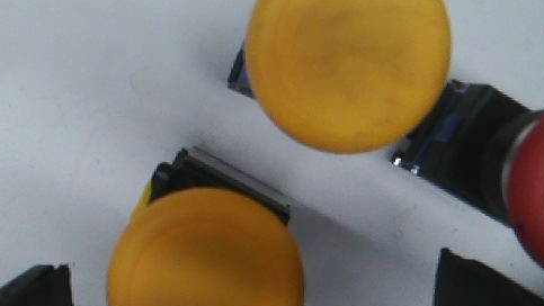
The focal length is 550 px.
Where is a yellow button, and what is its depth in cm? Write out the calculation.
Pixel: (348, 39)
Opposite edges: (246, 46), (449, 46)
Size in the image = 449 - 246 = 203 px
Actual size ~ 3.8 cm
Depth = focal length * actual size / size in the image = 550 * 3.8 / 203 = 10.3 cm
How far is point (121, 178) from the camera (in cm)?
17.9
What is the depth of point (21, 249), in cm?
18.1
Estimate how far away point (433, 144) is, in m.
0.157
